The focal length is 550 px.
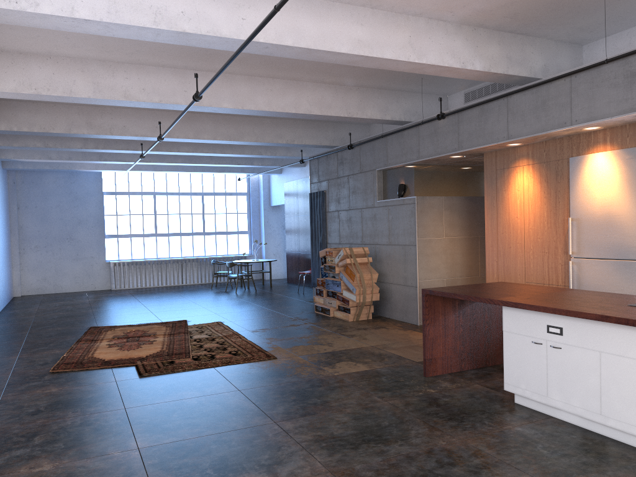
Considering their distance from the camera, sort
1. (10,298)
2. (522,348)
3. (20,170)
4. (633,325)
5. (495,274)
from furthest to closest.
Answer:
(20,170)
(10,298)
(495,274)
(522,348)
(633,325)

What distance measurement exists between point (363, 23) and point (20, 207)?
1377 cm

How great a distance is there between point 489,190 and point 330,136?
15.6 feet

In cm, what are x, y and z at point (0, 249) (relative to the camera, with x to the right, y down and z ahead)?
(-811, -3, 1310)

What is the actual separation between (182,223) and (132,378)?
1221cm

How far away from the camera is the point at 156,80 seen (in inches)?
301

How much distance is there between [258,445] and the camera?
4212 millimetres

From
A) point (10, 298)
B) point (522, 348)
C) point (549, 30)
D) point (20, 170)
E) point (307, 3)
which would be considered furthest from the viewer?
point (20, 170)

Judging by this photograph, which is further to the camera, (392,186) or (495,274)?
(392,186)

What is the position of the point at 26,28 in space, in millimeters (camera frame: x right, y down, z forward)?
(-3503, -2470, 6112)

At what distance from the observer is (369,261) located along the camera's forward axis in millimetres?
9891

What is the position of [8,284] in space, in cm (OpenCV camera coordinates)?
(-868, 88, 1434)

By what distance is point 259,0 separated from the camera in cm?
531

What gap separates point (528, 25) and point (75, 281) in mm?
14699

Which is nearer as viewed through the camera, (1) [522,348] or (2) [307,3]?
(1) [522,348]

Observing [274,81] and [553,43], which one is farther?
[274,81]

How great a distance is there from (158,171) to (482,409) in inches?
529

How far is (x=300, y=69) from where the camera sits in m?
7.96

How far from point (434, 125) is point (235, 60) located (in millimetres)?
3144

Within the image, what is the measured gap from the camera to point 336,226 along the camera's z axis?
11.8m

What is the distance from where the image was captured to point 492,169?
26.6 feet

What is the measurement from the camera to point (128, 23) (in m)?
4.79

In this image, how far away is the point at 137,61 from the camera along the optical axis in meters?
7.41
